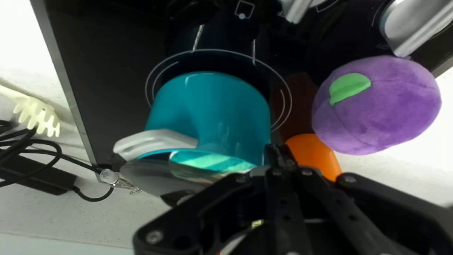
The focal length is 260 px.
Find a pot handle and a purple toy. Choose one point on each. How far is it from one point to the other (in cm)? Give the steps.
Pot handle: pixel (156, 141), depth ~ 15.9 cm
Purple toy: pixel (389, 106), depth ~ 15.0 cm
Difference in the image plane ~ 13.9 cm
Depth difference = 15.9 - 15.0 = 0.9 cm
Straight-line distance = sqrt(difference in the image plane**2 + depth difference**2) = sqrt(13.9**2 + 0.9**2) = 13.9 cm
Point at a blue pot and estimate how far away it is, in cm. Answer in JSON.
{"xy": [208, 110], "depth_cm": 18.4}
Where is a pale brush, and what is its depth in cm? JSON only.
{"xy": [36, 113], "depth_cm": 26.9}
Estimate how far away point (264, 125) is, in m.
0.207
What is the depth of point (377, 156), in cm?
32.0
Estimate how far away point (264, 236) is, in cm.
8.8
